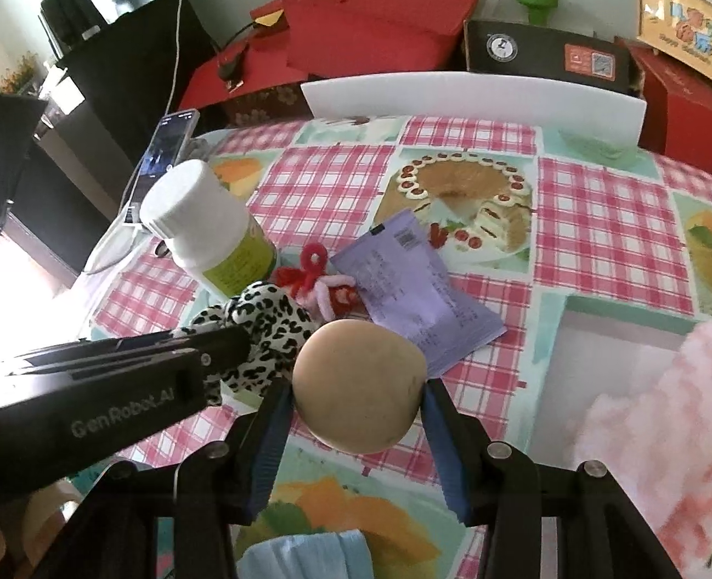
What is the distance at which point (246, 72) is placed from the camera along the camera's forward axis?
1.419 ft

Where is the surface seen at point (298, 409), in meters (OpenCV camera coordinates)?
(-0.020, 0.042, 0.112)

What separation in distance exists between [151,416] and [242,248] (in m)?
0.14

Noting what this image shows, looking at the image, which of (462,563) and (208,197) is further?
(208,197)

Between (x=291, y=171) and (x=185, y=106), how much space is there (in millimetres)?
383

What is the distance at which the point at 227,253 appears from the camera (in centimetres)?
19.0

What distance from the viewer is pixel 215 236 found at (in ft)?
0.59

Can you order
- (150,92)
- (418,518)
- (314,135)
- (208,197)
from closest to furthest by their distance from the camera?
(418,518) < (208,197) < (314,135) < (150,92)

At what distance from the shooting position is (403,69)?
312 mm

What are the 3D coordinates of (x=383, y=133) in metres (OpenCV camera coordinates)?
(0.026, -0.149, 0.298)

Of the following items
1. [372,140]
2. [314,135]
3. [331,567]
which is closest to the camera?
[331,567]

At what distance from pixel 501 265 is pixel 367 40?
289 millimetres

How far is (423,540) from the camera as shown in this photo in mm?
125

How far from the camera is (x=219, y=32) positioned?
589 mm

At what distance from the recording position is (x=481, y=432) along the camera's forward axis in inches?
3.24

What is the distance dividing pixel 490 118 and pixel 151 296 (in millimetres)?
382

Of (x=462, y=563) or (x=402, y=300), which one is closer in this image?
(x=462, y=563)

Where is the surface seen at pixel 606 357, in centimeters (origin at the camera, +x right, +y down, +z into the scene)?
(13.4, 3.5, 14.2)

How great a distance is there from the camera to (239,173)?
0.33m

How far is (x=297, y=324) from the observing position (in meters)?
0.17

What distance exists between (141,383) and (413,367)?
87mm

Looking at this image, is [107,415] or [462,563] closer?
[107,415]

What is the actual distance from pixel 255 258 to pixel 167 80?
56.7cm
